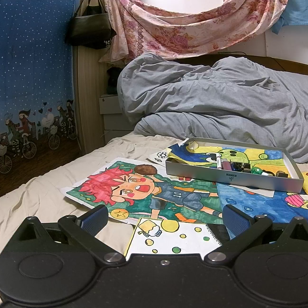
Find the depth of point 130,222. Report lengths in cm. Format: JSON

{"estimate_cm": 27.2}

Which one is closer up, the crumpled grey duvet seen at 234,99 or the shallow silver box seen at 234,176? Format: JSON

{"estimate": "shallow silver box"}

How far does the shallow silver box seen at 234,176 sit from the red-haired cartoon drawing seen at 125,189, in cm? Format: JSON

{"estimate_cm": 24.4}

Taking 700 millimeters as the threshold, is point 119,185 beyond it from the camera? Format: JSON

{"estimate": false}

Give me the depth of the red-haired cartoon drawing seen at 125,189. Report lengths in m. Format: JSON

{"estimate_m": 0.376}

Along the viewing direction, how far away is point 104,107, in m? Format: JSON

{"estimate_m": 1.271}

